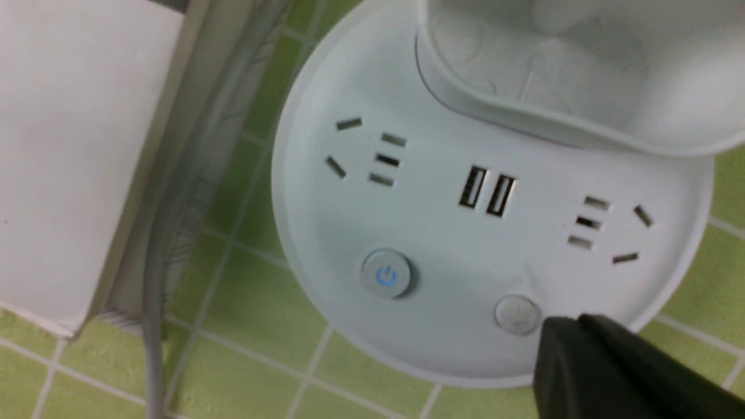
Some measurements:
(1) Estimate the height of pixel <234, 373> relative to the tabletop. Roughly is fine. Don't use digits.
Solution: zero inches
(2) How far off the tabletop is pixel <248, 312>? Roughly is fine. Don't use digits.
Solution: zero inches
